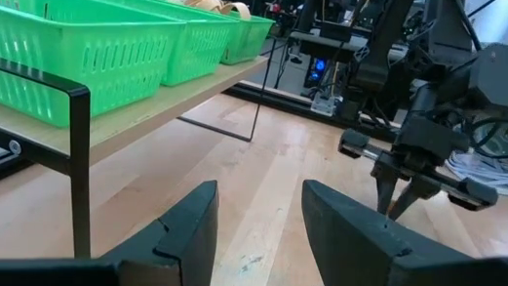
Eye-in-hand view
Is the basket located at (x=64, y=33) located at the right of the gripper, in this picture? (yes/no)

No.

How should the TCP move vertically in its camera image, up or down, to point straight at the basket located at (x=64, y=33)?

Up.

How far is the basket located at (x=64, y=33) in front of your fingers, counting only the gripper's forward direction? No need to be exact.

4 cm.

